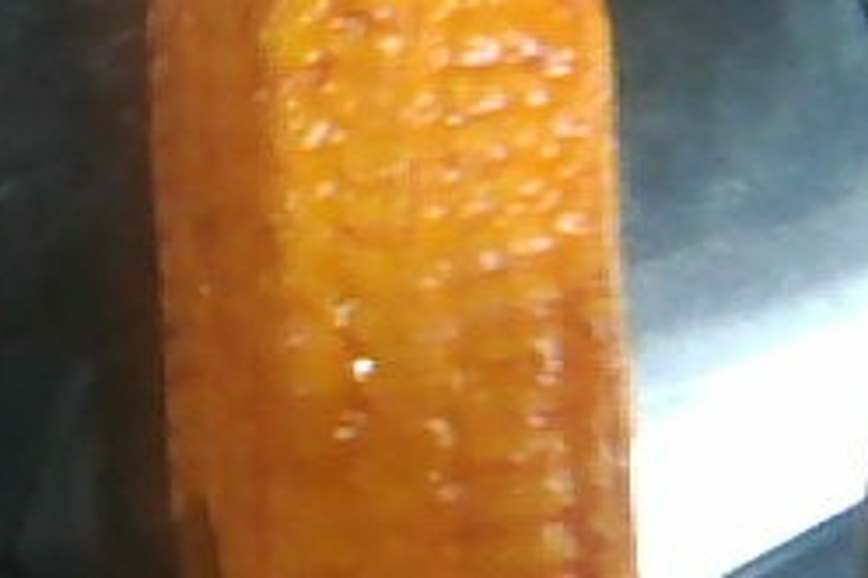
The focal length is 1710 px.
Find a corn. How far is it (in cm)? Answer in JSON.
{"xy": [379, 19], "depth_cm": 14.4}
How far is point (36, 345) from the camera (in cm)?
16.9
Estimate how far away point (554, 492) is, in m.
0.145
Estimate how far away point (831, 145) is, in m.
0.201
